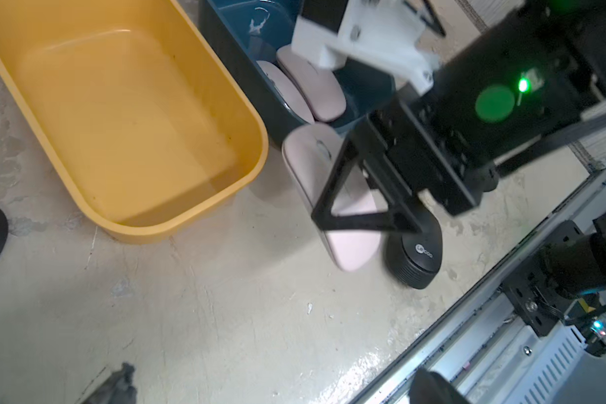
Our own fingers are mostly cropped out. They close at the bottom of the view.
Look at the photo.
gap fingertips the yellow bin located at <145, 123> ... 29.6 cm.
